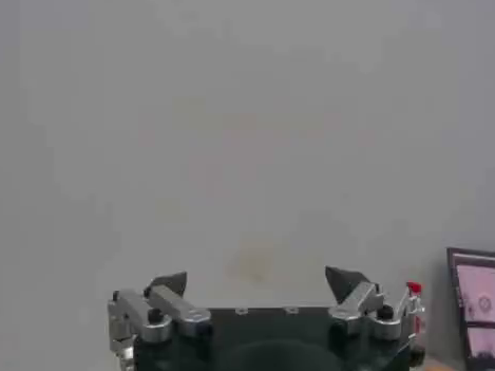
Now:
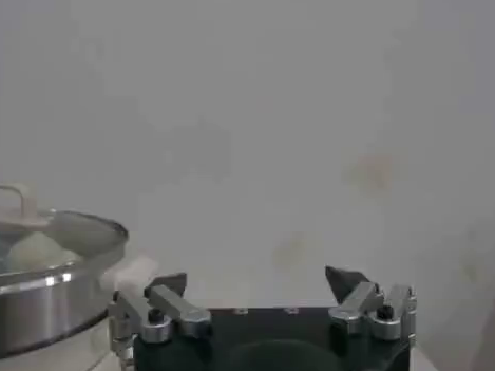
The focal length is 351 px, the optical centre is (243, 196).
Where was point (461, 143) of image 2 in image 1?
[328, 238]
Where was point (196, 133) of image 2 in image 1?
[75, 226]
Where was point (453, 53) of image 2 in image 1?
[317, 160]
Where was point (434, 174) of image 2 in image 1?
[307, 267]
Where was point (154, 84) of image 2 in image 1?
[32, 173]
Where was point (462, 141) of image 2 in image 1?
[329, 236]
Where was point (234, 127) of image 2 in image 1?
[116, 220]
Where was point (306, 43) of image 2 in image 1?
[189, 144]
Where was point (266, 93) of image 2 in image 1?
[150, 188]
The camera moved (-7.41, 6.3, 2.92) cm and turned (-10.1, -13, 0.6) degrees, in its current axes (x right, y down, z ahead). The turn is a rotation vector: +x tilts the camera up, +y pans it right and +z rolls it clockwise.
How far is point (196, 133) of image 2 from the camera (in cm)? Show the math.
Match in image 1: (75, 226)
Lens distortion: small
Without the rotation = (75, 226) rotated by (10.1, 13, -0.6) degrees = (165, 165)
Parallax in y = 165 − 133 = 32 px
Pixels from centre = 165 − 196 = -31 px
Depth = (focal length × move down − pixels from centre × move ahead) / parallax = (351 × 6.3 − (-31) × 2.92) / 32 = (2211.3 − (-90.52)) / 32 = 2301.82 / 32 = 71.9 cm
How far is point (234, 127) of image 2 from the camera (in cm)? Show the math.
Match in image 1: (116, 220)
Lens distortion: small
Without the rotation = (116, 220) rotated by (10.1, 13, -0.6) degrees = (200, 159)
Parallax in x = 200 − 234 = -34 px
Pixels from centre = 200 − 243 = -43 px
Depth = (focal length × move right − pixels from centre × move ahead) / parallax = (351 × (-7.41) − (-43) × 2.92) / (-34) = (-2600.91 − (-125.56)) / (-34) = -2475.35 / (-34) = 72.8 cm
